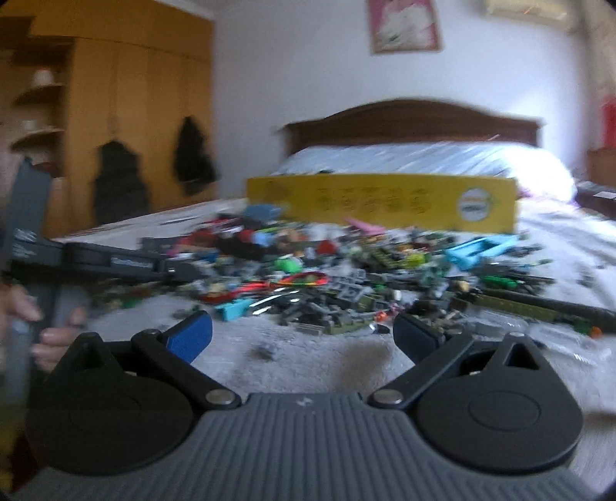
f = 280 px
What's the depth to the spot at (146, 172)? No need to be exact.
Approx. 2.1 m.
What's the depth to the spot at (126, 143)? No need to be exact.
Approx. 1.9 m.
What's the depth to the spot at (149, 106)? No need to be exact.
Approx. 2.0 m.
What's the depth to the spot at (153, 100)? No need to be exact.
Approx. 2.1 m.
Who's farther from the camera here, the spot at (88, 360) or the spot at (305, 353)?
The spot at (305, 353).
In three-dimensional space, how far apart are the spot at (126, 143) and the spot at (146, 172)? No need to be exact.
Approx. 0.3 m.
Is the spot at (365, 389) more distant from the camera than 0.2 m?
Nope.
